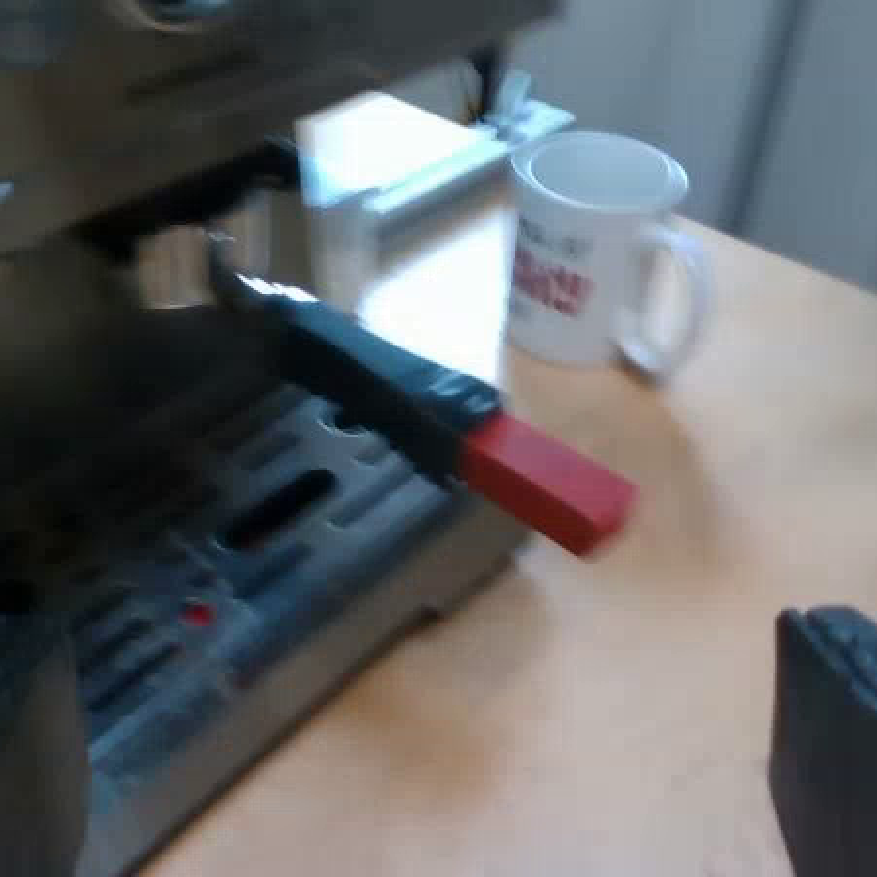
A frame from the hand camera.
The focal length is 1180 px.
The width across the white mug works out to 9.3cm.
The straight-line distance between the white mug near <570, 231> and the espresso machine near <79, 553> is 27.8cm.
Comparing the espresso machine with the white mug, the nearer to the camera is the espresso machine.
